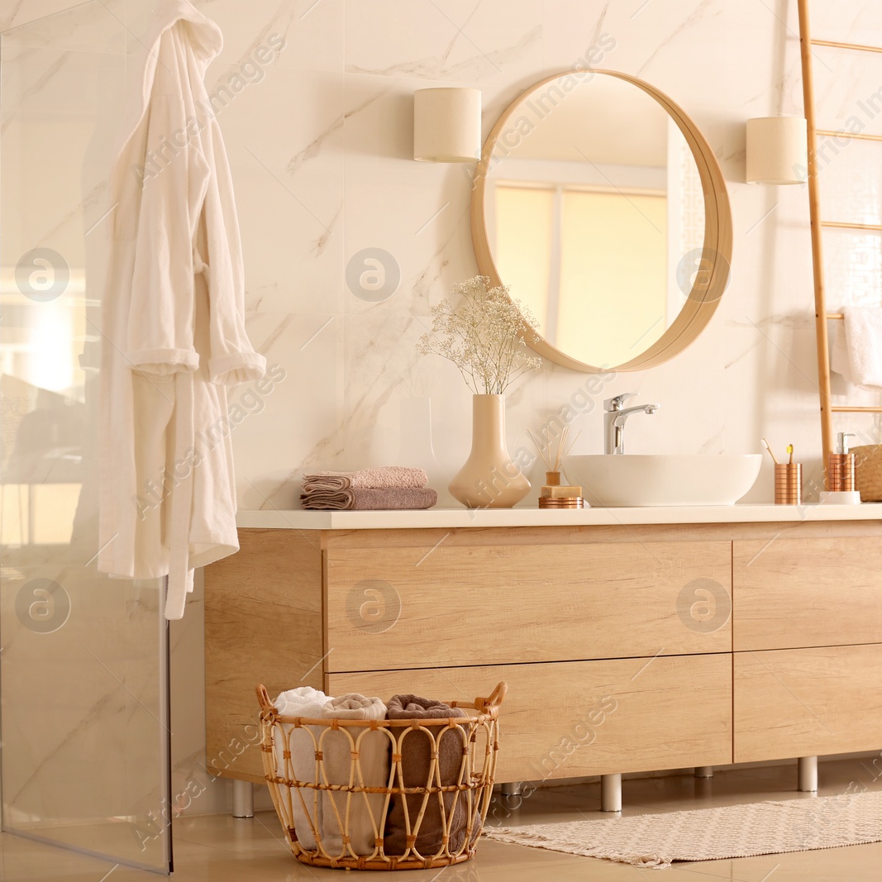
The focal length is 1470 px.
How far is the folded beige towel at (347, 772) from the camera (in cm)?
272.7
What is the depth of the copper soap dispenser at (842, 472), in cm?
388.7
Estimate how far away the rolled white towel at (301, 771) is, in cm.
276.8
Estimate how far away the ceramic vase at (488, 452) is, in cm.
343.6
